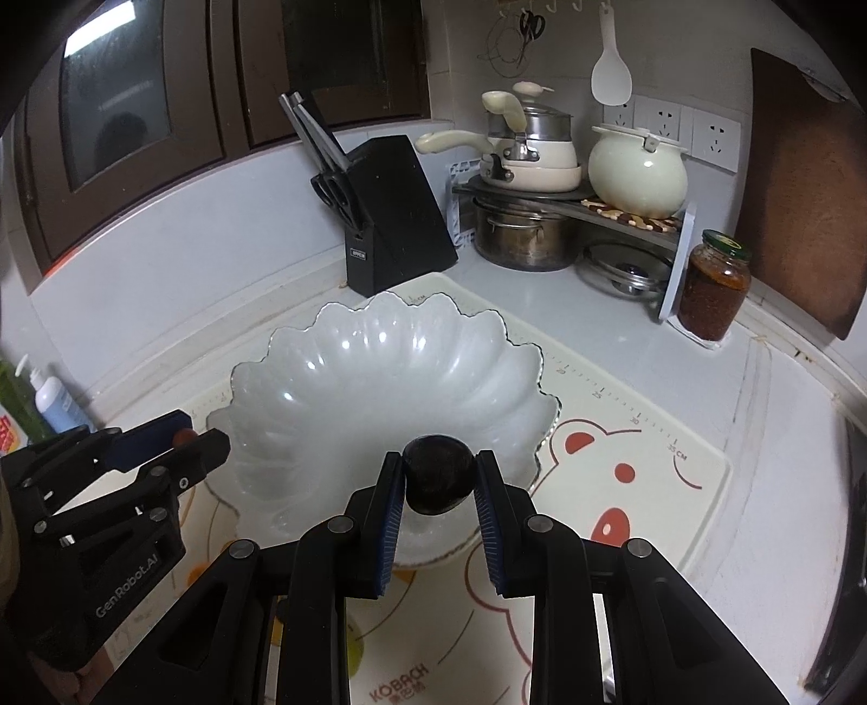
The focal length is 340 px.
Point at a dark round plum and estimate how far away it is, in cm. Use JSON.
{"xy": [438, 481], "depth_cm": 10.5}
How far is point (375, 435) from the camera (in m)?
0.295
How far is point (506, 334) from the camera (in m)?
0.299
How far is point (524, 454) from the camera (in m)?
0.226
